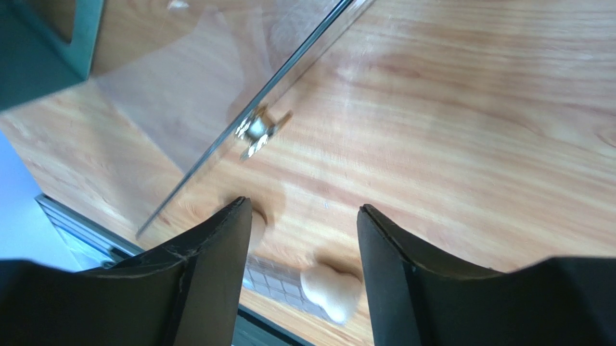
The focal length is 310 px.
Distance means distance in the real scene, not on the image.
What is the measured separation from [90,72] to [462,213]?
336 mm

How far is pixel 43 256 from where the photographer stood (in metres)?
0.669

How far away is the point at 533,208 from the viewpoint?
0.167 metres

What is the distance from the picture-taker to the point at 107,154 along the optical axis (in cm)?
36.7

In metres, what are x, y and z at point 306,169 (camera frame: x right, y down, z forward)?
(0.002, -0.002, 0.230)

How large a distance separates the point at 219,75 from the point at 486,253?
0.704 feet

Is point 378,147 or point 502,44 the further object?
point 378,147

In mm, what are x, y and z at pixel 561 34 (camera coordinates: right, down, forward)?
(103, -55, 123)

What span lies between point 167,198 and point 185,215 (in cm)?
2.8

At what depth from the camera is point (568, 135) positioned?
14.1 centimetres

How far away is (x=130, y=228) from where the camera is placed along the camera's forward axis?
474 millimetres

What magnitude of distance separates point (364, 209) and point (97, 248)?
646mm

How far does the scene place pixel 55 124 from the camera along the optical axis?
38.9 centimetres

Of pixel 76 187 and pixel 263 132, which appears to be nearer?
pixel 263 132

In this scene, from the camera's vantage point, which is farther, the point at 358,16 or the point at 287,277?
the point at 287,277

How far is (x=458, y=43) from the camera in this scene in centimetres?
14.1

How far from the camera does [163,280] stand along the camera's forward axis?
62mm

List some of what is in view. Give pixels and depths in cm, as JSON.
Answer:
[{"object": "drawer knob", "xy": [254, 131], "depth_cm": 17.1}, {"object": "palette", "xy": [278, 279], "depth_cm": 31.9}]
